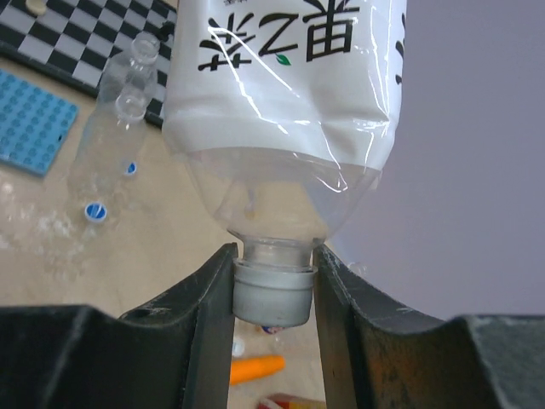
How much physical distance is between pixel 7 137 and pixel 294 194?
49.4cm

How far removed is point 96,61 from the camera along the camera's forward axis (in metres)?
0.55

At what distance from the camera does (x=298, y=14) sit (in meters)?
0.10

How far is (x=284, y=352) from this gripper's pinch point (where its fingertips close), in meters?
0.51

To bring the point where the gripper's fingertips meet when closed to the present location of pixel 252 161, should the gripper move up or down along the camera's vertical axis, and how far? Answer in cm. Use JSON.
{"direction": "up", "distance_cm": 3.3}

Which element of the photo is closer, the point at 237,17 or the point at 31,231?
the point at 237,17

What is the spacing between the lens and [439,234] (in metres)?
0.66

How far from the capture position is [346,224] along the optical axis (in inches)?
30.95

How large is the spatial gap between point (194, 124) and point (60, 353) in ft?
0.27

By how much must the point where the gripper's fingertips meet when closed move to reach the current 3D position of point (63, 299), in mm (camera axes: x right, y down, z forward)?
(-275, 97, 274)

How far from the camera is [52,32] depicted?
52.1 cm

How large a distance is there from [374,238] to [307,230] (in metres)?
0.67

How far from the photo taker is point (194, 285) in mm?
94

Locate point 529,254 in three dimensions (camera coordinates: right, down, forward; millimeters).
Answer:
(432, 77, 572)

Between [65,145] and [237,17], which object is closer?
[237,17]

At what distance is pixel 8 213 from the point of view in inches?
16.52

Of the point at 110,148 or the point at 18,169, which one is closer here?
the point at 110,148

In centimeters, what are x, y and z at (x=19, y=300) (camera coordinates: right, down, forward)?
(-31.1, 10.8, 39.6)

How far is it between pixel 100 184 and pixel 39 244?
0.11 metres

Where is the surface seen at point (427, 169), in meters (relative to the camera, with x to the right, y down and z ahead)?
(0.282, -0.077, 0.636)

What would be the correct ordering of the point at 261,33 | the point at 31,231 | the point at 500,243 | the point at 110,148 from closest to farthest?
1. the point at 261,33
2. the point at 110,148
3. the point at 31,231
4. the point at 500,243

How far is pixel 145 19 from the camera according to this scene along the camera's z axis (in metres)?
0.65

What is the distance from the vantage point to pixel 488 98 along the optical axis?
544mm

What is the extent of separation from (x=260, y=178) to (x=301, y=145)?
17mm

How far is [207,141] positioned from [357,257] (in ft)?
2.40

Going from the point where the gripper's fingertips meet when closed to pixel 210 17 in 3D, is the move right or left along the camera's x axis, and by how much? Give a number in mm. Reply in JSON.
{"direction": "left", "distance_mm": 20}

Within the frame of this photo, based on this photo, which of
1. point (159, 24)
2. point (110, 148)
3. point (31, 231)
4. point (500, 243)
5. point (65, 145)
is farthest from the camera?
point (159, 24)
